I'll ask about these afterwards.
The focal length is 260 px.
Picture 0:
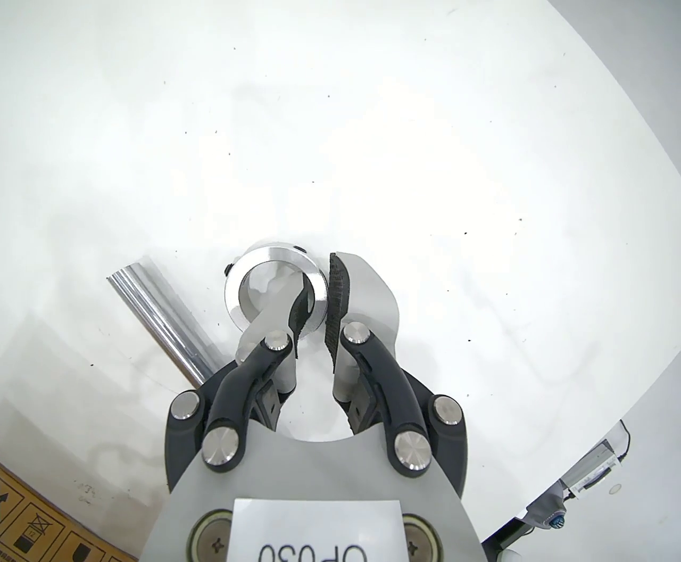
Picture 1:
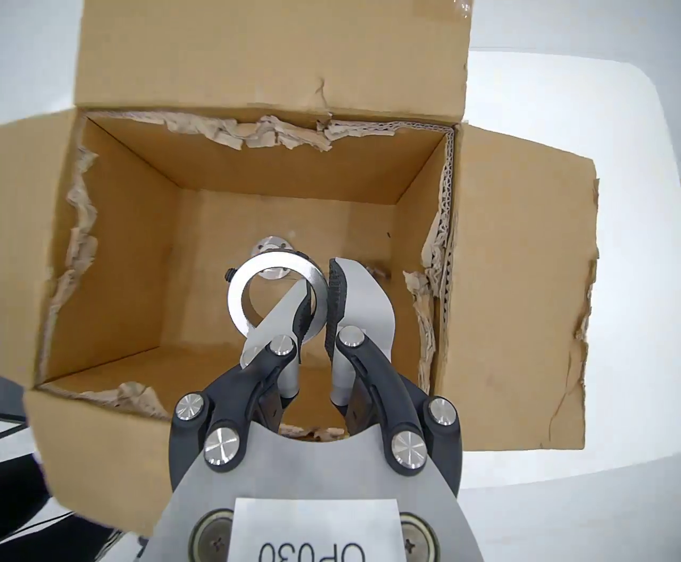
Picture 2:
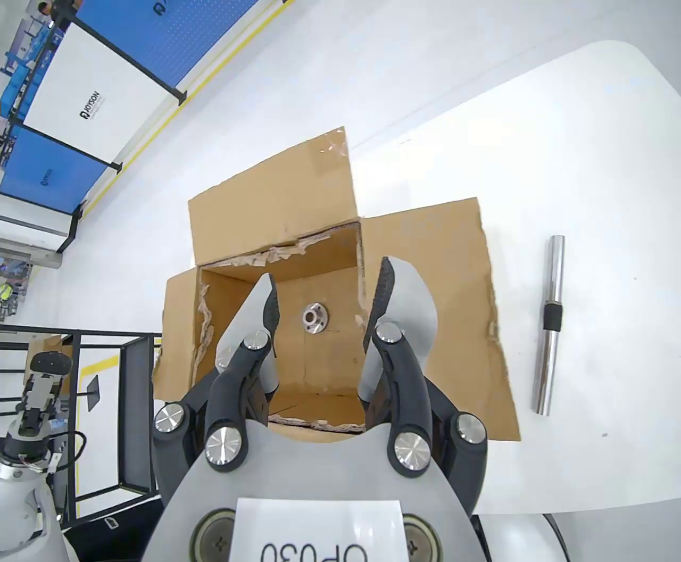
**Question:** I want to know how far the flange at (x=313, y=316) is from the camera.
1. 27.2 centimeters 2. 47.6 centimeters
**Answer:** 2

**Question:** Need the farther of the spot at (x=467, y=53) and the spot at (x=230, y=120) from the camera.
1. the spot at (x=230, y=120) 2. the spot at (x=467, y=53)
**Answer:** 1

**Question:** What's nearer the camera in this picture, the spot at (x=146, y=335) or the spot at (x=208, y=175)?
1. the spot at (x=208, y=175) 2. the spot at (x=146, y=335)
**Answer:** 2

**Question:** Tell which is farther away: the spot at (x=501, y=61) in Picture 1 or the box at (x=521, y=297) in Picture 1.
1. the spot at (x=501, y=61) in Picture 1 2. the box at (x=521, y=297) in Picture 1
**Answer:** 1

